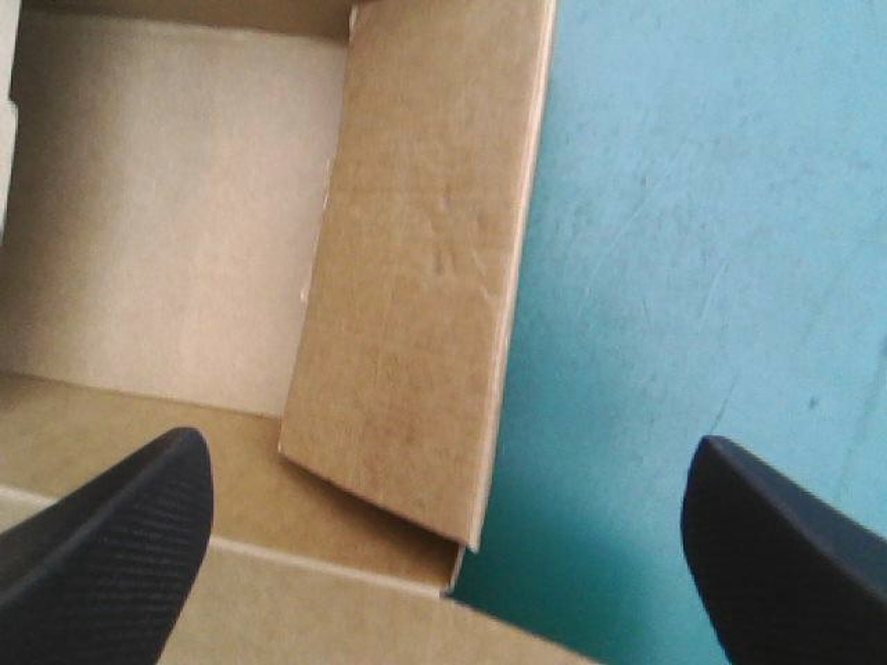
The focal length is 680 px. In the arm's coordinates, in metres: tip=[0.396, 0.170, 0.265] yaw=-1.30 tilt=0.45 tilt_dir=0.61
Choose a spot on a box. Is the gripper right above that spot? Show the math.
Box: at (189, 146)
Going straight down, the gripper lands at: (508, 401)
Gap right in the picture ≈ -0.147 m
Gap up in the picture ≈ 0.112 m
Picture right, in the arm's axes = (cos(yaw), sin(yaw)) = (cos(-1.30), sin(-1.30)) = (0.267, -0.964)
Picture up, in the arm's axes = (-sin(yaw), cos(yaw)) = (0.964, 0.267)
Move = gap right * picture right + gap up * picture up = -0.147 * (0.267, -0.964) + 0.112 * (0.964, 0.267) = (0.069, 0.172) m
Target = tip + move = (0.396, 0.170) + (0.069, 0.172) = (0.465, 0.342) m
Length of the move = sqrt(0.069^2 + 0.172^2) = 0.185 m
Lined up (within 0.02 m)? 0.185 >= 0.02, so no
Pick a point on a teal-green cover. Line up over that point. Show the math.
Teal-green cover: at (703, 294)
Going straight down, the gripper lands at: (508, 401)
Gap right in the picture ≈ 0.081 m
Gap up in the picture ≈ 0.047 m
Picture right, in the arm's axes = (cos(yaw), sin(yaw)) = (cos(-1.30), sin(-1.30)) = (0.267, -0.964)
Picture up, in the arm's axes = (-sin(yaw), cos(yaw)) = (0.964, 0.267)
Move = gap right * picture right + gap up * picture up = 0.081 * (0.267, -0.964) + 0.047 * (0.964, 0.267) = (0.067, -0.066) m
Target = tip + move = (0.396, 0.170) + (0.067, -0.066) = (0.463, 0.104) m
Length of the move = sqrt(0.067^2 + (-0.066)^2) = 0.094 m
Lined up to begin with (within 0.02 m)? 0.094 >= 0.02, so no
